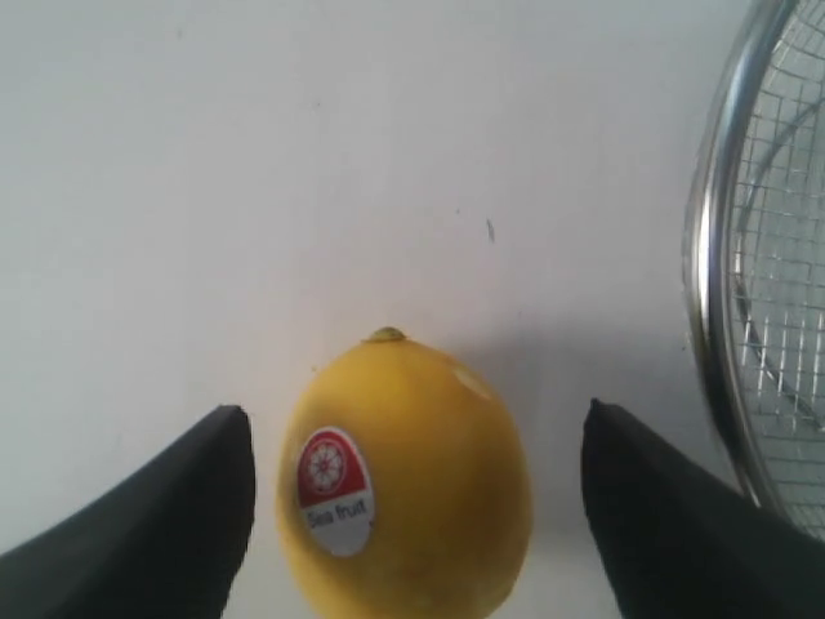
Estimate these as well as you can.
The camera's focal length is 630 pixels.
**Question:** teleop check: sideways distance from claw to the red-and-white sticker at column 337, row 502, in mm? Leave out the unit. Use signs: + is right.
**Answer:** -16

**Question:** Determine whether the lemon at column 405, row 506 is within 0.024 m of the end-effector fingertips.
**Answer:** Yes

